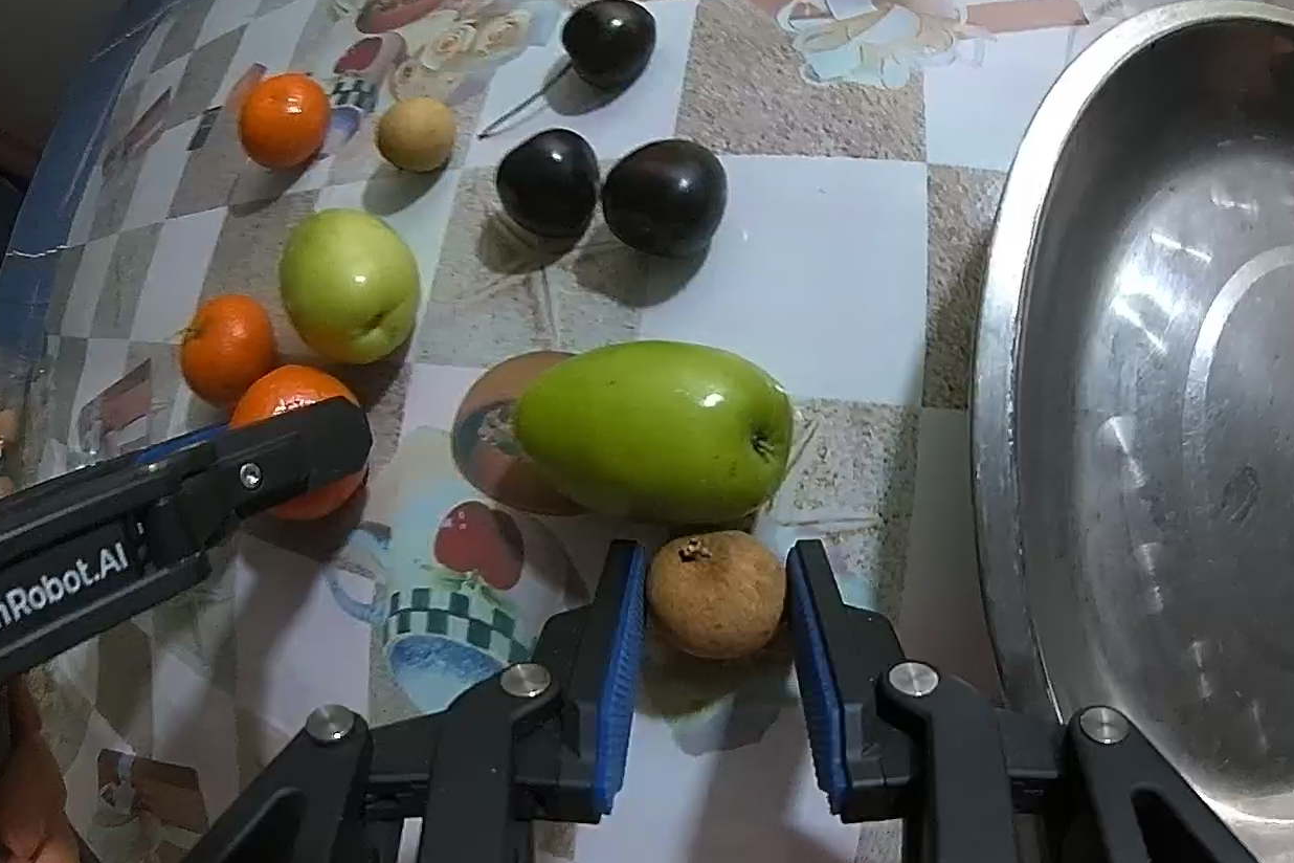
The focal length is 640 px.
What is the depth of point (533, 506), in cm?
15.0
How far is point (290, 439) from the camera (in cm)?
11.8
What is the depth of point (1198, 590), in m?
0.111
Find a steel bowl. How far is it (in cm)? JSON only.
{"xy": [1237, 334], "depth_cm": 12.0}
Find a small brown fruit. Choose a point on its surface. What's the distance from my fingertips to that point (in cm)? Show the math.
Where the fingertips would meet: at (713, 572), depth ≈ 12.9 cm
Small brown fruit: at (714, 590), depth ≈ 11.1 cm
Forward = object depth - fingertip depth = 11.1 - 12.9 = -1.8 cm
Right of the fingertips ≈ 0.0 cm
Down from the fingertips ≈ -0.2 cm
Distance = √(forward² + right² + down²) = √((-1.8)² + 0.0² + (-0.2)²) = 1.8 cm
